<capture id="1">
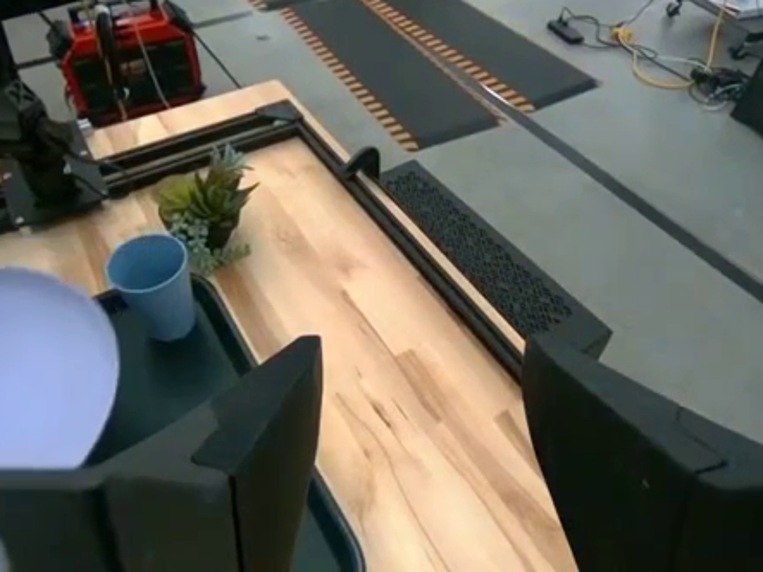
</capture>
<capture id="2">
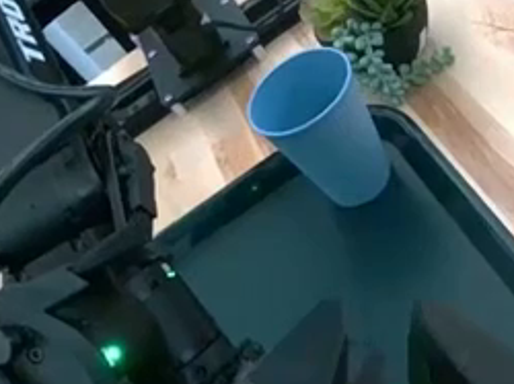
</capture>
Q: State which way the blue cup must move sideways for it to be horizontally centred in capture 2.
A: Left
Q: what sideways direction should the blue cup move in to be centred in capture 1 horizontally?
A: Right
